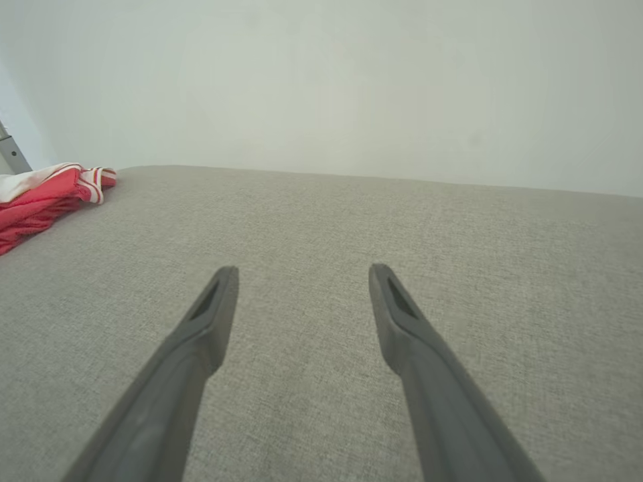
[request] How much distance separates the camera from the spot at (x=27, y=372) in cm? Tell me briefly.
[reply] The range from the camera to the spot at (x=27, y=372) is 18.9 centimetres.
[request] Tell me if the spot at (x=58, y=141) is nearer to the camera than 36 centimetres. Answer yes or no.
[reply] No
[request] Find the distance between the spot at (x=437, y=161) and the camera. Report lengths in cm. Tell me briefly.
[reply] The estimated depth of the spot at (x=437, y=161) from the camera is 50.9 centimetres.
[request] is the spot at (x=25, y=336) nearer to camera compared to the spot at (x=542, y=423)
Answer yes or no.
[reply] No
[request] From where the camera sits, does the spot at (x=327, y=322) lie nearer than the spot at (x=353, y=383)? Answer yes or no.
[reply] No
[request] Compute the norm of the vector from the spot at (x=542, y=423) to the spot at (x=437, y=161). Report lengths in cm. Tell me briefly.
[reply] From the spot at (x=542, y=423) to the spot at (x=437, y=161) it is 43.6 centimetres.
